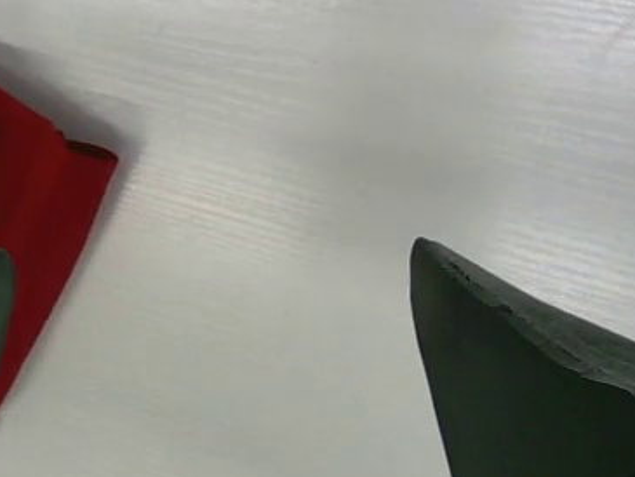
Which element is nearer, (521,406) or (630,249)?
(521,406)

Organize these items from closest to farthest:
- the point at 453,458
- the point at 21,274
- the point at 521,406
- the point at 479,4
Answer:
1. the point at 521,406
2. the point at 453,458
3. the point at 479,4
4. the point at 21,274

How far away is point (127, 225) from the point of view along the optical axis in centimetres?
30.6

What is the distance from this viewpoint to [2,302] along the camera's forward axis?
5.41 inches

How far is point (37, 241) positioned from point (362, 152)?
0.487 feet

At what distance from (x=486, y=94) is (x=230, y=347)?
0.513 ft

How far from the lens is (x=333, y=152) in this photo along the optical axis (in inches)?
10.88

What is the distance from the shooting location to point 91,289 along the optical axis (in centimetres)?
32.2

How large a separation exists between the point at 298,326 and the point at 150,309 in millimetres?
70

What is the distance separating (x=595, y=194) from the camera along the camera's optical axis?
264mm

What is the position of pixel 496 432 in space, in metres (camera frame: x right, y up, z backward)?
(0.026, -0.028, -0.108)

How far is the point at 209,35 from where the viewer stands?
0.879 feet

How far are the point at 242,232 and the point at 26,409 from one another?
16.5cm

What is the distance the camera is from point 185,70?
10.83 inches

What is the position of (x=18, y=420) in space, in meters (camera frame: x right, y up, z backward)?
(-0.160, -0.098, -0.360)

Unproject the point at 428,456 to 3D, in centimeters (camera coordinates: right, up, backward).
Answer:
(4.7, -9.5, -31.8)

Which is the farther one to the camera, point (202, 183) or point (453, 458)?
point (202, 183)

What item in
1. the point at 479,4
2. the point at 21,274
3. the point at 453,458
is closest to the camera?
the point at 453,458

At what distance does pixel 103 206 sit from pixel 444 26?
16.5 cm

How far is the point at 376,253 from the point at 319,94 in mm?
69

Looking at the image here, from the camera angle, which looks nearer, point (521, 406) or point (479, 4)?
point (521, 406)

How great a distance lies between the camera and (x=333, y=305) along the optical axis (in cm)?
30.0

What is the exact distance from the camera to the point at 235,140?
282 millimetres
